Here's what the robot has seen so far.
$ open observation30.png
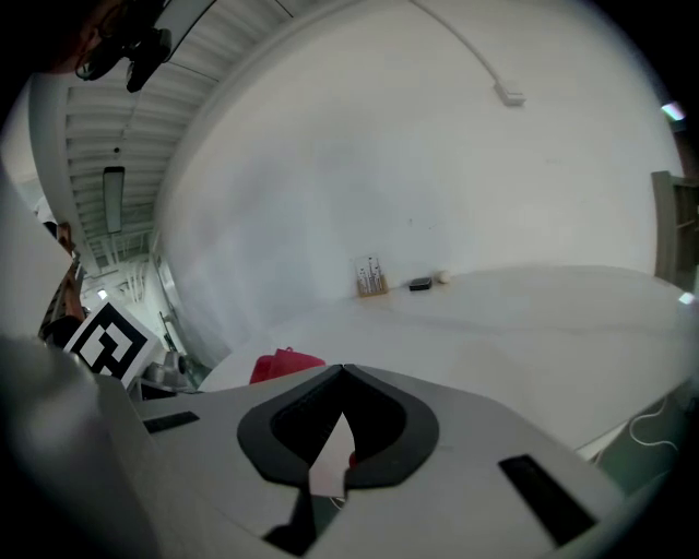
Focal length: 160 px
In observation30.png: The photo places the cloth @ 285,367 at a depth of 14.8 cm.
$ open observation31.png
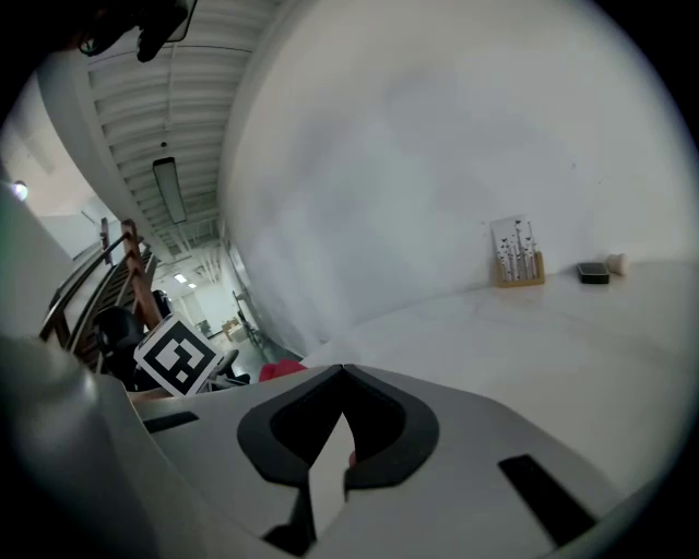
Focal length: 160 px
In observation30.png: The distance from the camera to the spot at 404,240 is 52.9 cm.
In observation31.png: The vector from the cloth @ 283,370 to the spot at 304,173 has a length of 69.7 cm.
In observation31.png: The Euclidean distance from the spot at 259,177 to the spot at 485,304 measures 122.4 cm.
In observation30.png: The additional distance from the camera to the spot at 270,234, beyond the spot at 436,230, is 22.4 cm.
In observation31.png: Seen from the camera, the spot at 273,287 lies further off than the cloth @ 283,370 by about 115.2 cm.
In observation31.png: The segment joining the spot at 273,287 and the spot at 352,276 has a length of 98.8 cm.
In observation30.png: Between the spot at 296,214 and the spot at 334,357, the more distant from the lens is the spot at 296,214.
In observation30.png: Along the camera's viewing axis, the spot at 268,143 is 57.5 cm out.
